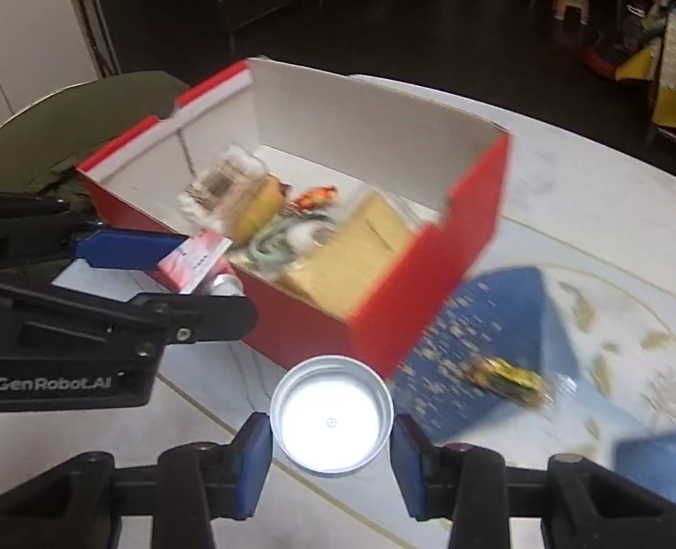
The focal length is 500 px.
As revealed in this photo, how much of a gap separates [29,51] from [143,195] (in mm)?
1665

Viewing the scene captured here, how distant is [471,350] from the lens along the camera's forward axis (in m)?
0.355

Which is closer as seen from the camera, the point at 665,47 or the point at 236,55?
the point at 665,47

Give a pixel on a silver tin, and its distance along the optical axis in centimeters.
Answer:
[332, 421], 14.9 centimeters

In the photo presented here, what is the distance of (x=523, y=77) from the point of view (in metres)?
2.111

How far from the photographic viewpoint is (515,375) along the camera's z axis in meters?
0.318

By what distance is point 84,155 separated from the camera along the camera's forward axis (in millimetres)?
655

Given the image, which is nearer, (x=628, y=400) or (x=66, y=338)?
(x=66, y=338)

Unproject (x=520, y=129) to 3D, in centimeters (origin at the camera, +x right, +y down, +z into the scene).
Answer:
(21.3, -17.2, 54.1)

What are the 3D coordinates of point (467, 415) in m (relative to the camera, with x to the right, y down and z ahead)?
(0.088, 0.094, 0.321)

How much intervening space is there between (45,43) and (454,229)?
1.938 meters

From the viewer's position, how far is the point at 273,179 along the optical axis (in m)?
0.430

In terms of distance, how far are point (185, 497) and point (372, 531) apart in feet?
0.778

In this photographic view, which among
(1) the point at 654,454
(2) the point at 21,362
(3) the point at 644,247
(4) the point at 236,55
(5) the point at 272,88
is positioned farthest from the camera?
(4) the point at 236,55

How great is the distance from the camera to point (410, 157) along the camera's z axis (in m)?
0.429

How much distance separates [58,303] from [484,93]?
217.0cm

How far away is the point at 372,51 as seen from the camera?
7.721 ft

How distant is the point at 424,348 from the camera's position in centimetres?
35.9
